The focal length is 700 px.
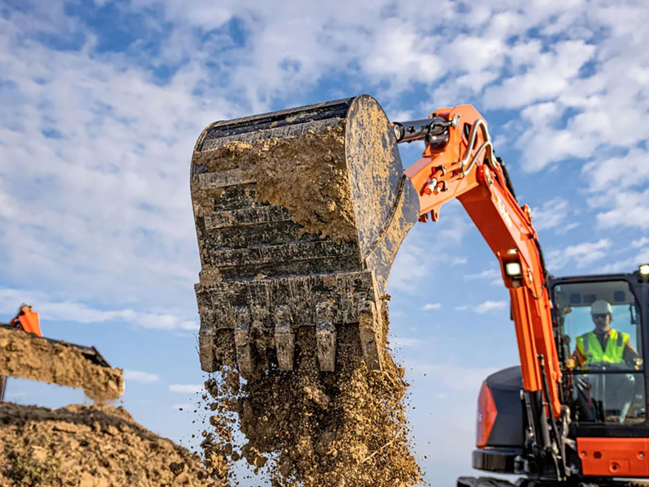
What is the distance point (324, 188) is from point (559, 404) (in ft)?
14.7

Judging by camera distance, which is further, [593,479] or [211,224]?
[593,479]

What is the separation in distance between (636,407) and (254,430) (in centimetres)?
458

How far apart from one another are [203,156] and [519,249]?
357 centimetres

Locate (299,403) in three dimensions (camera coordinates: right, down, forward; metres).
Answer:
(-0.14, 0.88, 3.82)

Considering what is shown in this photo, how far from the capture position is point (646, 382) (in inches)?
270

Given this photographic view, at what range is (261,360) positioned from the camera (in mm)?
3791

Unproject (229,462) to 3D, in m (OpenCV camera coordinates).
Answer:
(-0.55, 1.27, 4.01)

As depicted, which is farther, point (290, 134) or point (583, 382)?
point (583, 382)

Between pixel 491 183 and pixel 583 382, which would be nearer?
pixel 491 183

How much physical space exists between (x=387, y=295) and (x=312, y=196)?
26.7 inches

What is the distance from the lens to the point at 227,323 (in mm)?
3755

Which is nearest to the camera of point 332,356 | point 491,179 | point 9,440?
point 332,356

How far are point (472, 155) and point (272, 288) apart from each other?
2.32 metres

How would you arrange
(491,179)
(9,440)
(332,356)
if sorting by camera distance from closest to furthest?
(332,356)
(491,179)
(9,440)

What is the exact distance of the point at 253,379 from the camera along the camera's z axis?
387cm

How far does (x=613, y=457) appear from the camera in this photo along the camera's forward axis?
685 centimetres

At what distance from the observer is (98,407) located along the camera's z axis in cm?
829

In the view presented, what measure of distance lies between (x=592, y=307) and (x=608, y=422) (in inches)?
45.5

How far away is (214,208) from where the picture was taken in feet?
12.7

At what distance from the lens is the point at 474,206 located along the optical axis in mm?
5888

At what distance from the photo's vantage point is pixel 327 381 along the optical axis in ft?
12.5

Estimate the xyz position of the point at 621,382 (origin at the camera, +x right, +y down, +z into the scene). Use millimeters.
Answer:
(2943, 1382, 6976)
